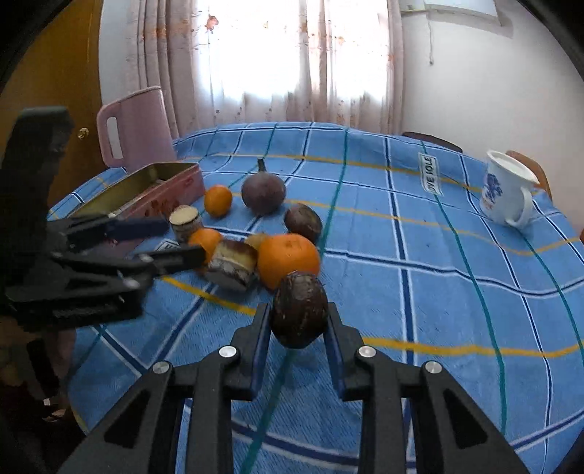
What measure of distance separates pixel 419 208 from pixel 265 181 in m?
0.20

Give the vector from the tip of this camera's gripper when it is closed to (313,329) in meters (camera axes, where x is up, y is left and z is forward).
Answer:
(0.001, -0.008, -0.032)

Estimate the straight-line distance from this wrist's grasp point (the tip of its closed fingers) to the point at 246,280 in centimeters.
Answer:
4.6

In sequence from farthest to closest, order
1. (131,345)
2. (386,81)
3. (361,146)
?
(386,81)
(361,146)
(131,345)

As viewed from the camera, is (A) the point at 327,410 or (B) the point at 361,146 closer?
(A) the point at 327,410

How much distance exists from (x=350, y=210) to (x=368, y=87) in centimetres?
200.0

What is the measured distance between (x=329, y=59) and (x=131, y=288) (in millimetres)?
1732

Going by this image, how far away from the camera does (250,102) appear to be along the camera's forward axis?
3.555 ft

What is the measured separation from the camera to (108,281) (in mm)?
74

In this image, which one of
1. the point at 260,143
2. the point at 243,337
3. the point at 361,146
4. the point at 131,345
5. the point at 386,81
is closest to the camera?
the point at 243,337

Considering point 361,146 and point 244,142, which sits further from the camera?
point 244,142

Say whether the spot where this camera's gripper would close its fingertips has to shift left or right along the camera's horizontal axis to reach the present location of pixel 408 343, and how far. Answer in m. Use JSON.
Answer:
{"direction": "right", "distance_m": 0.073}

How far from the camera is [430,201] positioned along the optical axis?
276 mm

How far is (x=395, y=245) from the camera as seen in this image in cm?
20.1

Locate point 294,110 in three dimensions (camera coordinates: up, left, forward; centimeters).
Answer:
(92.6, -0.2, 126.5)

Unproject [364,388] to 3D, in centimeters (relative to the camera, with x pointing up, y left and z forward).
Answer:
(-4.5, -2.3, 6.1)

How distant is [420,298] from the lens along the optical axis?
0.15m

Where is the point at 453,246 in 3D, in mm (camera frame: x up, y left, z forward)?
(5, -170, 196)

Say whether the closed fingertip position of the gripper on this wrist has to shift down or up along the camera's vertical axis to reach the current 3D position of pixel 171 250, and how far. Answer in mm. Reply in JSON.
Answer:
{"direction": "up", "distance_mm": 37}

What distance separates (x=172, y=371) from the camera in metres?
0.06

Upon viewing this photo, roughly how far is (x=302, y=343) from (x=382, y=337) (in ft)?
0.21

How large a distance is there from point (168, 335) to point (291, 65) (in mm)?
1538

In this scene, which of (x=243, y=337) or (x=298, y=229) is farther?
(x=298, y=229)

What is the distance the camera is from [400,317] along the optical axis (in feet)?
0.46

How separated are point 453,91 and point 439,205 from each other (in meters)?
2.35

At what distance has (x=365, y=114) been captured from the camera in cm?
167.9

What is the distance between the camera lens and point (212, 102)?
914 mm
